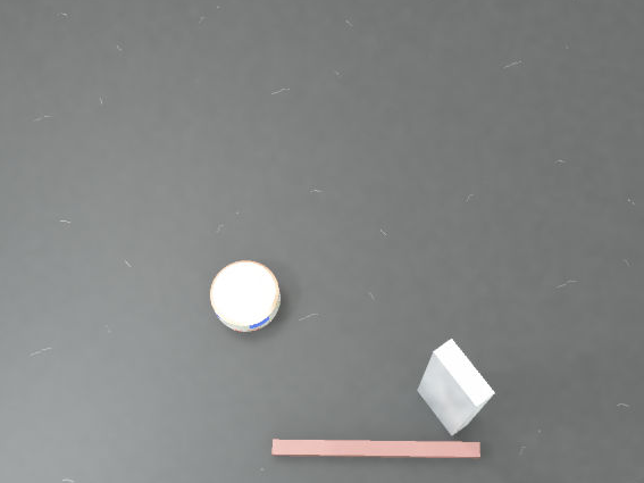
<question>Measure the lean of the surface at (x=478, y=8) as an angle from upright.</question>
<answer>Roughly 90 degrees.</answer>
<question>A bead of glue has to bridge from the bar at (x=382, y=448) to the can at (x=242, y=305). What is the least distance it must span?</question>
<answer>Roughly 13.9cm.</answer>
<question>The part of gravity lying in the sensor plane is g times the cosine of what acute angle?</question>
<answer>Roughly 68 degrees.</answer>
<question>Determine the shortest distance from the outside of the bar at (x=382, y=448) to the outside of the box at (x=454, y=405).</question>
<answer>Roughly 0.8cm.</answer>
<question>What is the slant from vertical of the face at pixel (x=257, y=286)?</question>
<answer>Roughly 90 degrees.</answer>
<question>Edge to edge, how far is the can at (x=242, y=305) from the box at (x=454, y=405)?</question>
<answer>Roughly 20.0cm.</answer>
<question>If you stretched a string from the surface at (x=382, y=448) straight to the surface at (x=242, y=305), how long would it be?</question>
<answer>Roughly 24.1cm.</answer>
